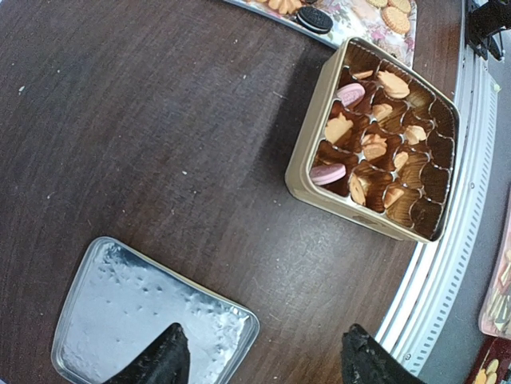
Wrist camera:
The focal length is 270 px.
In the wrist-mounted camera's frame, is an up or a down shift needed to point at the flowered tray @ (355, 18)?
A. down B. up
B. up
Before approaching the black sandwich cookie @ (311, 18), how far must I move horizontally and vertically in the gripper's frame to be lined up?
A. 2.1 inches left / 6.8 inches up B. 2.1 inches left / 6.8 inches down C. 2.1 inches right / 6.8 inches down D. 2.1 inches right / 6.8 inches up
D. 2.1 inches right / 6.8 inches up
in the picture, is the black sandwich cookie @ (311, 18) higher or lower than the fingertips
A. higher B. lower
A. higher
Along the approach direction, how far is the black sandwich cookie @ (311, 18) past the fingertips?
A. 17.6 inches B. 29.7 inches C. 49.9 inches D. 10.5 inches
D. 10.5 inches
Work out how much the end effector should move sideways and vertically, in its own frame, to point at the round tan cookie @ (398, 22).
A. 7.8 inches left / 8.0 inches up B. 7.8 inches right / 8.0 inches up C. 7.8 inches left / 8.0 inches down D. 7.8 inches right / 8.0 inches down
B. 7.8 inches right / 8.0 inches up
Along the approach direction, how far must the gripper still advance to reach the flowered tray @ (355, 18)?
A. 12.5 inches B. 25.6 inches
A. 12.5 inches
